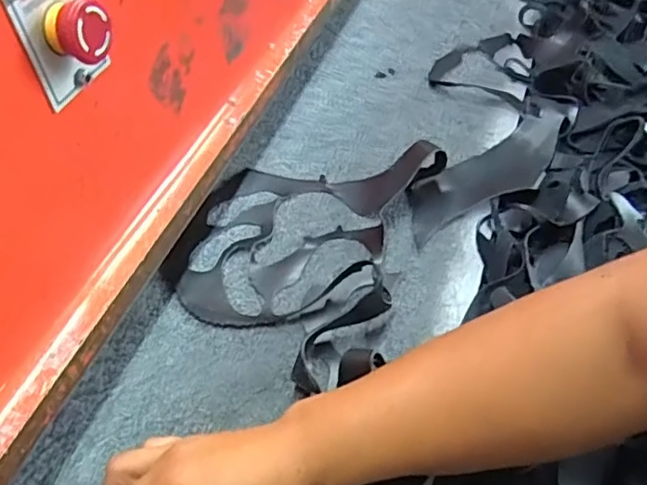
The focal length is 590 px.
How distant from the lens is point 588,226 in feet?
1.710

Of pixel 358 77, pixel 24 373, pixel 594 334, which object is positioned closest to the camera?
pixel 594 334

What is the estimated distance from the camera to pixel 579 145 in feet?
1.975

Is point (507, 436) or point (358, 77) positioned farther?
point (358, 77)

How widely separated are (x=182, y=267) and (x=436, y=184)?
0.255 m

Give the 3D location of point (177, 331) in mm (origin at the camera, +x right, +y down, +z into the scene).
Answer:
(-118, 72, 471)

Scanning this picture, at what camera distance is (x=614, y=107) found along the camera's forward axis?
625 millimetres

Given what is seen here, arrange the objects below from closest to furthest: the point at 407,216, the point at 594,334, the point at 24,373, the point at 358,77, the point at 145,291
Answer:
the point at 594,334, the point at 24,373, the point at 145,291, the point at 407,216, the point at 358,77

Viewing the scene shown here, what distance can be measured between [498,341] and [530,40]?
19.60 inches

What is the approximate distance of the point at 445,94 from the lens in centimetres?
67.5

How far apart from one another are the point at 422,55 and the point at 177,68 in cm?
37.5

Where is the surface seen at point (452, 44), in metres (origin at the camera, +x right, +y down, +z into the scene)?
(0.164, -0.252, 0.743)

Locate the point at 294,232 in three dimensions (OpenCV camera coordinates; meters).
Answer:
(-0.027, -0.010, 0.541)

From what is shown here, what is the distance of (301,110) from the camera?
26.62 inches

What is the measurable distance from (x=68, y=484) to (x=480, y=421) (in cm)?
27.2

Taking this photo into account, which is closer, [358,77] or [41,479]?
[41,479]

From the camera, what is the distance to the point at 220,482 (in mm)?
326

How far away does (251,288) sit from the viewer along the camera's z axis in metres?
0.497

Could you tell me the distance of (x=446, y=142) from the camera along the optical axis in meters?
0.621

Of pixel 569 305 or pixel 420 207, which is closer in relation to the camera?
pixel 569 305

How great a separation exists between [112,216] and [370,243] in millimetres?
220

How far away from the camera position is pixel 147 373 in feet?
1.470

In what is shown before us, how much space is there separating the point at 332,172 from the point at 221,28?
0.175m
